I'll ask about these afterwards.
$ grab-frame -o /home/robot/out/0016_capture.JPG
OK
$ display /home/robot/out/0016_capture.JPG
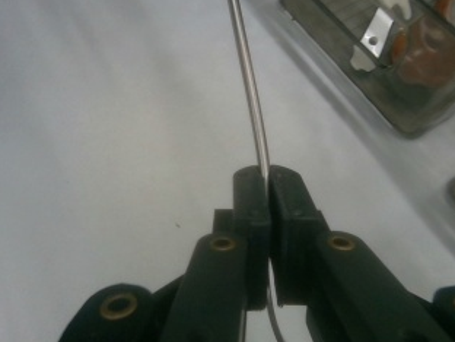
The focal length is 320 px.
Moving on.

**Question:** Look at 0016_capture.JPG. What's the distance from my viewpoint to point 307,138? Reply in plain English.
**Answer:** The distance from the camera to point 307,138 comes out to 20.2 cm.

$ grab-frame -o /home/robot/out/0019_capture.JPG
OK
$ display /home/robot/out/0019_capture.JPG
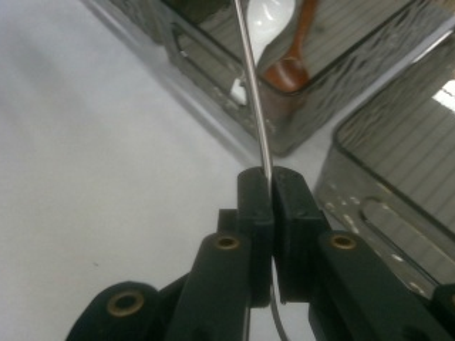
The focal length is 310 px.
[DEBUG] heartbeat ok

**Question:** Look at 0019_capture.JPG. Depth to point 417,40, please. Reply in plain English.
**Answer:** The z-distance from the camera to point 417,40 is 26.4 cm.

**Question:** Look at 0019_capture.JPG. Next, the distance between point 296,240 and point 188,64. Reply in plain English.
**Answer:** Going straight from point 296,240 to point 188,64 covers 21.1 cm.

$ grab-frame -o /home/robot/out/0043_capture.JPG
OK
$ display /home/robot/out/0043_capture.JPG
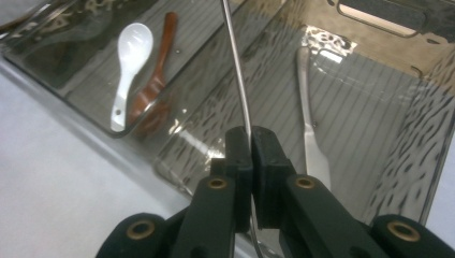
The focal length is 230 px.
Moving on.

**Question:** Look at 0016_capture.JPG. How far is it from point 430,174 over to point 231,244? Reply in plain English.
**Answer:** As the crow flies, point 430,174 to point 231,244 is 17.0 cm.

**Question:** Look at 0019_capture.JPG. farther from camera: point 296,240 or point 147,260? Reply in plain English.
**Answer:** Comparing point 147,260 and point 296,240, the more distant object is point 147,260.

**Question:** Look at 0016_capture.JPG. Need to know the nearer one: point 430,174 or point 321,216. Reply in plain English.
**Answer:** Between point 321,216 and point 430,174, the nearer to the camera turns out to be point 321,216.

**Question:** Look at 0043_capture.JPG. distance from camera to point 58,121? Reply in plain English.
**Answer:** The distance between the lens and point 58,121 is 26.1 cm.

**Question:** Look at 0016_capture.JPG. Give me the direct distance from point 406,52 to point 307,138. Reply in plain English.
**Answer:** The direct distance between point 406,52 and point 307,138 works out to 7.2 cm.

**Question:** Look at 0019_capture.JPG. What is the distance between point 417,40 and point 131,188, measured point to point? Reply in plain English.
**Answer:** The 3D distance between point 417,40 and point 131,188 comes to 27.3 cm.

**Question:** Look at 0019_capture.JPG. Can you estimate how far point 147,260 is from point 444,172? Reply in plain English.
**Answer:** The 3D distance between point 444,172 and point 147,260 comes to 22.4 cm.

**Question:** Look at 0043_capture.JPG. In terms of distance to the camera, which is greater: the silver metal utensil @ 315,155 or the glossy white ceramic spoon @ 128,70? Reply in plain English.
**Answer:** Between the silver metal utensil @ 315,155 and the glossy white ceramic spoon @ 128,70, the more distant from the lens is the glossy white ceramic spoon.

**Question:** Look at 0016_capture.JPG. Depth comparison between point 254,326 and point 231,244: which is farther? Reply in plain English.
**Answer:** Looking at point 254,326 and point 231,244, the one further back is point 254,326.

